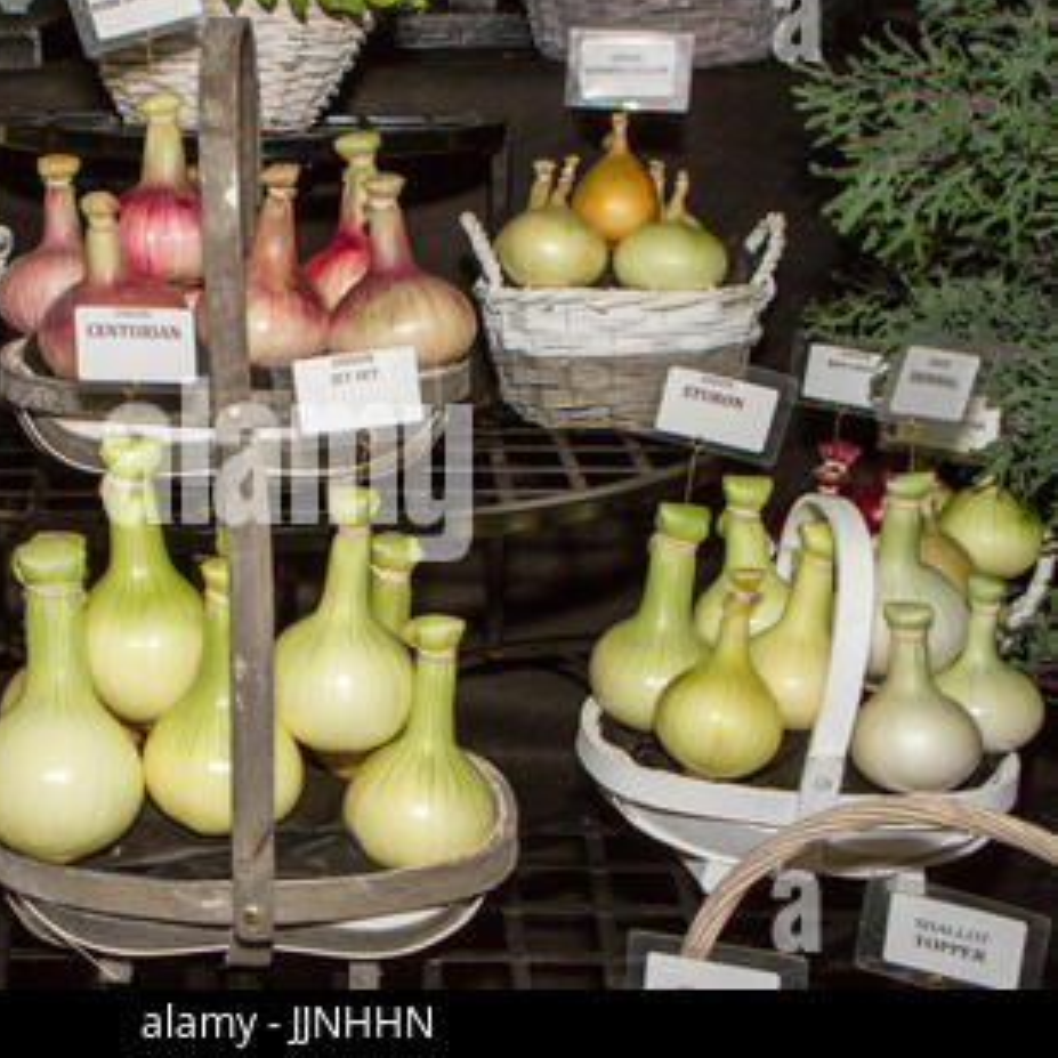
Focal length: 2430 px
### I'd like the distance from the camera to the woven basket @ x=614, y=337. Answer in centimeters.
Estimated at 142.7 cm.

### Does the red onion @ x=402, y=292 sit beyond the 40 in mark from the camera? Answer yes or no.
Yes

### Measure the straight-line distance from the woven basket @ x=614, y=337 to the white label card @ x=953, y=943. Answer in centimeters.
Around 41.5 cm, point to point.

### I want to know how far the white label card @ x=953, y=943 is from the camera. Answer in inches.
It's 46.9 in away.

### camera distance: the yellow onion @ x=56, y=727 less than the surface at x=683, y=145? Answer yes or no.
Yes

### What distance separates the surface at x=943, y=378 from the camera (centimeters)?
133.3 cm.

